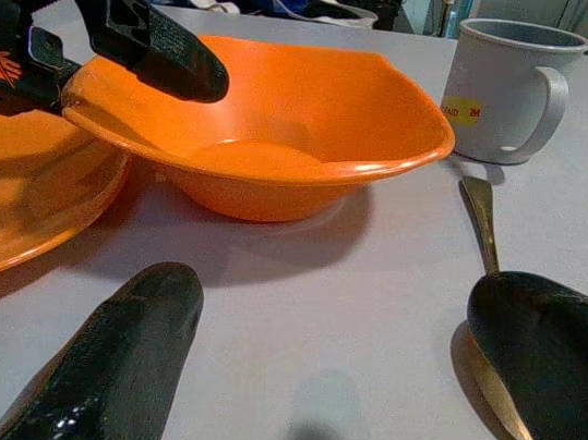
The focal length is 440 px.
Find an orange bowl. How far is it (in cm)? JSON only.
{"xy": [313, 124], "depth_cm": 28.3}
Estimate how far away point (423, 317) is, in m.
0.18
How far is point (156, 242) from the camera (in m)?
0.20
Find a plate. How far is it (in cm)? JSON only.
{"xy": [34, 179], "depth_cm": 23.1}
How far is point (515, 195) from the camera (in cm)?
26.8
